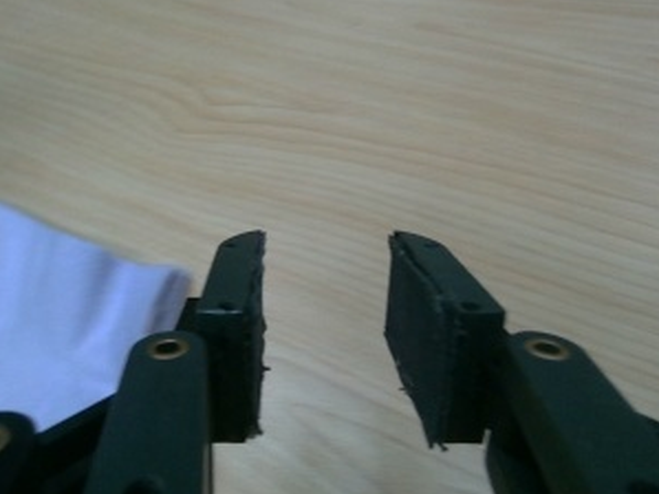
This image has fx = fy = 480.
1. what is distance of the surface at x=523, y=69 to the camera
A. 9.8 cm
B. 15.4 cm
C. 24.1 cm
C.
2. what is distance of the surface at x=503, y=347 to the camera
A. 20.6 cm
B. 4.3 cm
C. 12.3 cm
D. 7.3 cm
D.
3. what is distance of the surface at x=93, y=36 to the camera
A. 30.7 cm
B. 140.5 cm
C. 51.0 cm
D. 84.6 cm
A.
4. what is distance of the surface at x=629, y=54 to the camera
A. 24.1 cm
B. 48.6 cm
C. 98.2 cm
A.
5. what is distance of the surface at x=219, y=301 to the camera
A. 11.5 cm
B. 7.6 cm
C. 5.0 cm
B.
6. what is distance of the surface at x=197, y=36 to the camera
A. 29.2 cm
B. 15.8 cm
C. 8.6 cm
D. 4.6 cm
A.
